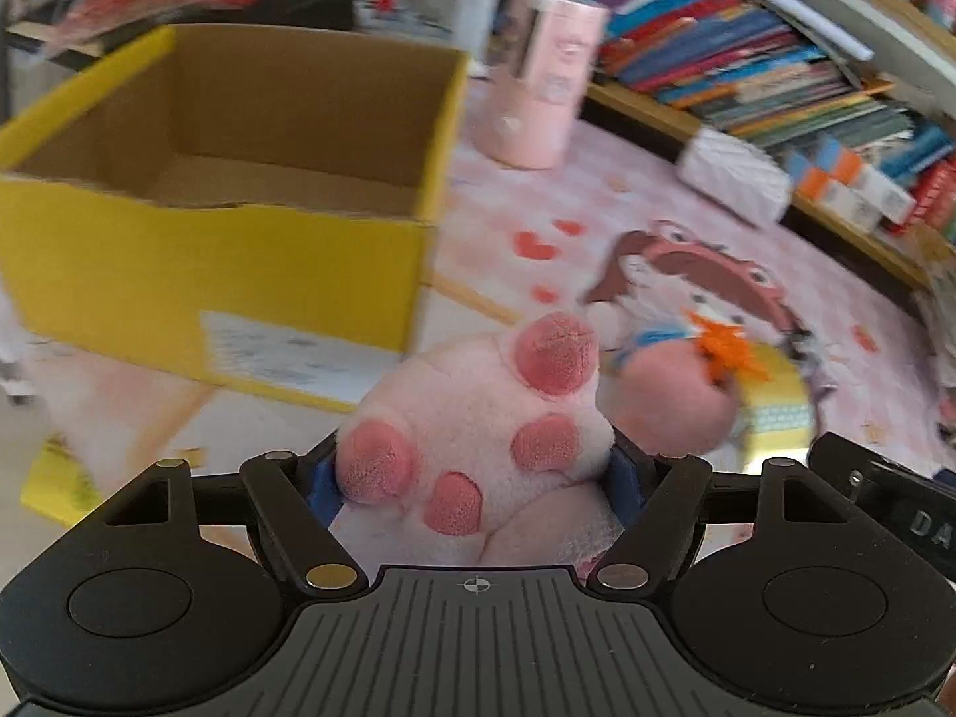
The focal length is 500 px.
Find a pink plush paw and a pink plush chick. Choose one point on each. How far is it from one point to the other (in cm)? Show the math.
Pink plush paw: pixel (556, 351), depth ≈ 11.7 cm
Pink plush chick: pixel (490, 423), depth ≈ 11.2 cm
Difference in the image plane ≈ 2.3 cm
Depth difference = 11.7 - 11.2 = 0.5 cm
Total distance = sqrt(difference in the image plane^2 + depth difference^2) = sqrt(2.3^2 + 0.5^2) = 2.4 cm
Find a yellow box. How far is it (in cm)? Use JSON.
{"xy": [202, 210], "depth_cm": 14.8}
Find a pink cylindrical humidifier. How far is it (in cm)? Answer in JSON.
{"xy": [556, 30], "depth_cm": 34.6}
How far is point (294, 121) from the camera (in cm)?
33.6
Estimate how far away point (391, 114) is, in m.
0.33
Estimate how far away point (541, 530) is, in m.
0.11
